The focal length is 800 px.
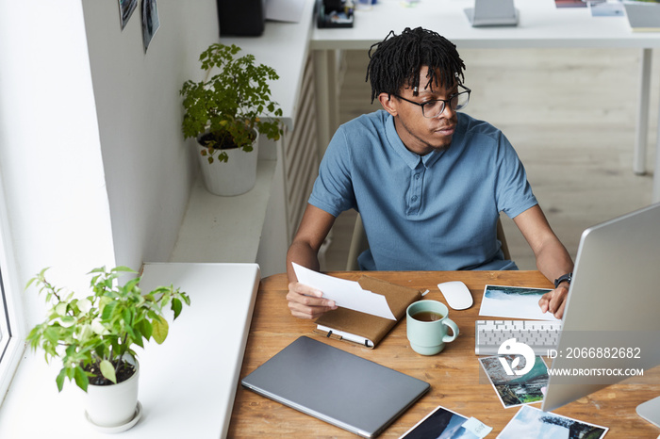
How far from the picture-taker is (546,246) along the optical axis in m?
1.86

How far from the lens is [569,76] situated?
5395 mm

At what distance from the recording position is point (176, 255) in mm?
2074

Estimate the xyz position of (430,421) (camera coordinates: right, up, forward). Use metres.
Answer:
(0.17, -0.35, 1.37)

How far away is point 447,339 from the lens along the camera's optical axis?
1.52 metres

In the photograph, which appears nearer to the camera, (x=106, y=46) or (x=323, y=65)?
(x=106, y=46)

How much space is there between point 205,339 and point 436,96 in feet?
2.55

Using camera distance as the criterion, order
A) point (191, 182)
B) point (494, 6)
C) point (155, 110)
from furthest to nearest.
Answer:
point (494, 6) → point (191, 182) → point (155, 110)

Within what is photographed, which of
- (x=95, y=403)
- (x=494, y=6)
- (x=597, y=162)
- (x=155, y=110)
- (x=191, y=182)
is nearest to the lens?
(x=95, y=403)

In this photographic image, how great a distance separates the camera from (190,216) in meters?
2.27

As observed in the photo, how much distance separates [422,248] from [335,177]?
301 mm

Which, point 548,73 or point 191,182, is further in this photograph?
point 548,73

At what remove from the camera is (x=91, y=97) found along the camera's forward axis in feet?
4.71

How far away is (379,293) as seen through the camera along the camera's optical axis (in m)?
1.71

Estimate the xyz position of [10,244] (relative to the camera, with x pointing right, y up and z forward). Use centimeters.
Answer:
(-61, -5, 154)

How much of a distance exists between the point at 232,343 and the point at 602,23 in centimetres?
240

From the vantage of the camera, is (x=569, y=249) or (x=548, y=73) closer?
(x=569, y=249)

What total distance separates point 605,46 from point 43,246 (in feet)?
7.74

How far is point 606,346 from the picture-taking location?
1225 millimetres

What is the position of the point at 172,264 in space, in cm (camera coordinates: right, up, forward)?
(-36, -10, 181)

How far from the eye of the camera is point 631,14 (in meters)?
3.23

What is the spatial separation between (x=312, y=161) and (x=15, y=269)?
255 cm

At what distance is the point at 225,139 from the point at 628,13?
1860mm
